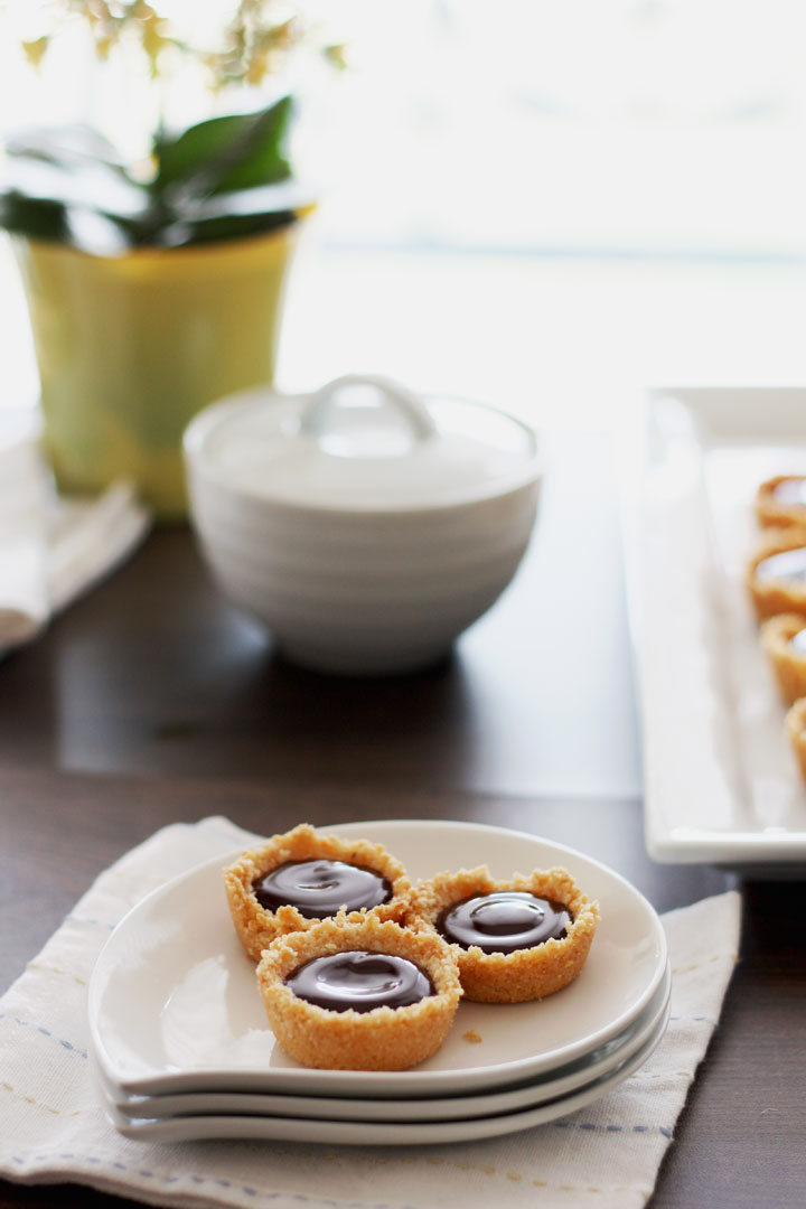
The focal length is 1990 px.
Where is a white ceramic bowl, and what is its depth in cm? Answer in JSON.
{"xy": [359, 525], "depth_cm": 66.0}
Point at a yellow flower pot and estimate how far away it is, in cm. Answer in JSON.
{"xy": [148, 350], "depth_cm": 81.4}
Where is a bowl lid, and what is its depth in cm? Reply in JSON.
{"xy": [362, 447], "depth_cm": 69.0}
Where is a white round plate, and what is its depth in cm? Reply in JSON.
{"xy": [230, 1039], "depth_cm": 48.8}
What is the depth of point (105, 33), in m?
0.750
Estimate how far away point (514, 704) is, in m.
0.694
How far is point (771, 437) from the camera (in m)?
0.919
